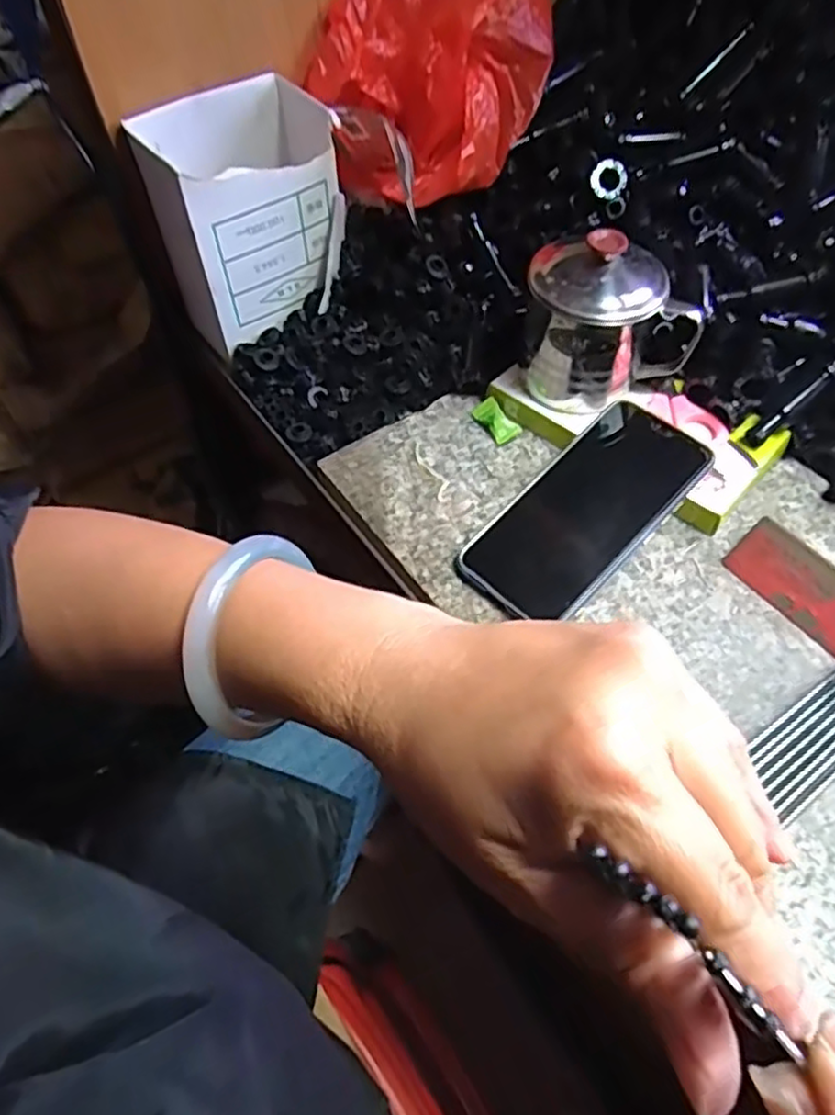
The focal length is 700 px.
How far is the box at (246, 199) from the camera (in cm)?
50.7
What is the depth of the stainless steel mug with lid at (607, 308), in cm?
44.2
